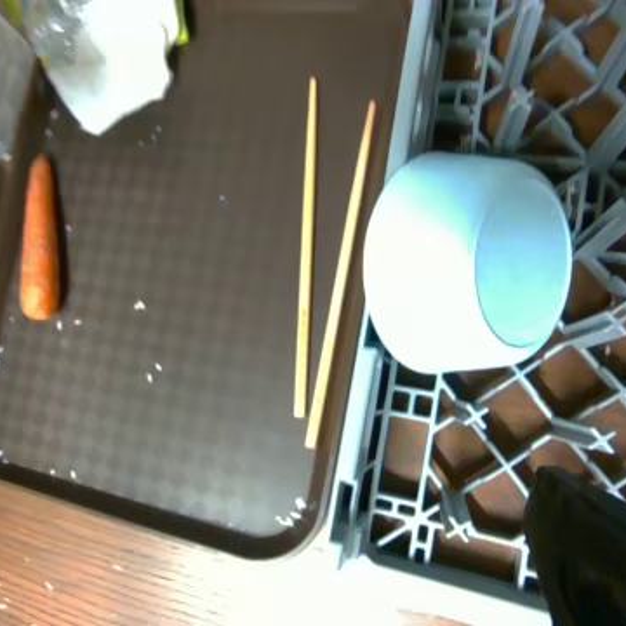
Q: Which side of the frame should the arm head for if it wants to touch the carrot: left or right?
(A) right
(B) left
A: B
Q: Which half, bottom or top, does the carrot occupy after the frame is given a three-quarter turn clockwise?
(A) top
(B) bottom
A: B
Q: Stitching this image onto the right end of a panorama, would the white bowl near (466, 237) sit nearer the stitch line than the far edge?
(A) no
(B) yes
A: A
